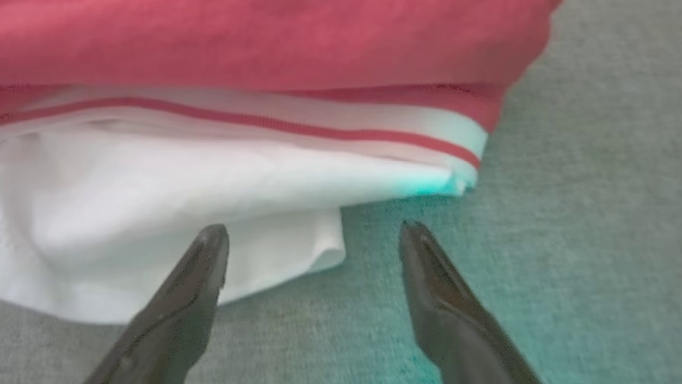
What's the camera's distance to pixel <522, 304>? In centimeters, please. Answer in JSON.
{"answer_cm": 11.6}
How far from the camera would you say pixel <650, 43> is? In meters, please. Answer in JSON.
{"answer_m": 0.155}
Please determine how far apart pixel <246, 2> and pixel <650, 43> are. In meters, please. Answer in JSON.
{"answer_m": 0.142}
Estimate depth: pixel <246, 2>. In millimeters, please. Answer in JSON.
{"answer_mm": 101}
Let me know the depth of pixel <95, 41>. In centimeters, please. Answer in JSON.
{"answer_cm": 9.9}
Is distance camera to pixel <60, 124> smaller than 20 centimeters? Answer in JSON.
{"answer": true}
